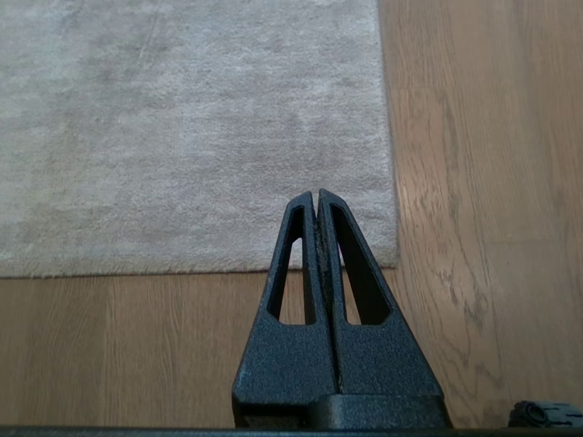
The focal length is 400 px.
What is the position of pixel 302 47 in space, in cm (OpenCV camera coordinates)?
(2.1, -33.4, 76.6)

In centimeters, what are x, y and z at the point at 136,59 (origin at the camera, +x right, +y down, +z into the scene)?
(-30.6, -31.4, 76.4)

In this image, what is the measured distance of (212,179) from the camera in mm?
696

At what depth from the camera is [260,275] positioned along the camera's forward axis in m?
0.660

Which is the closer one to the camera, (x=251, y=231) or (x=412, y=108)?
(x=251, y=231)

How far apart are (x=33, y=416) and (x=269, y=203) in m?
0.513

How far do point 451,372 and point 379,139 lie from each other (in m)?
0.406

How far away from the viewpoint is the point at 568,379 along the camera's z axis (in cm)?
60.3

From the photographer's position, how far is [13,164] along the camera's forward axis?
707 mm

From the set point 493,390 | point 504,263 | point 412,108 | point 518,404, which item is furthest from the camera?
point 412,108

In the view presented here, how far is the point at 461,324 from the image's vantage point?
2.068ft

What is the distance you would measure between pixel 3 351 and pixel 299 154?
0.608 m

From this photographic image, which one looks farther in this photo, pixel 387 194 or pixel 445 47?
pixel 445 47

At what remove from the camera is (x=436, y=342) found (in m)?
0.624

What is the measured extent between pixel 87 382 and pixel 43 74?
0.590 metres

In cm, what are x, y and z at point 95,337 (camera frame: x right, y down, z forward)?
(-32.9, 20.0, 64.0)

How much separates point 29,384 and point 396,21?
3.078ft

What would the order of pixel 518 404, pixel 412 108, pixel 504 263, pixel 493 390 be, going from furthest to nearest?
pixel 412 108 > pixel 504 263 > pixel 493 390 > pixel 518 404

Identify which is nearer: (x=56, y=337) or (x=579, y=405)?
(x=579, y=405)

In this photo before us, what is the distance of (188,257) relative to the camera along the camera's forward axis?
660mm

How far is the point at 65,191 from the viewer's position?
69.3cm

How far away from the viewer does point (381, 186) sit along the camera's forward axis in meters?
0.687

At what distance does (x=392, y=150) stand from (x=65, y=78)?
645 millimetres
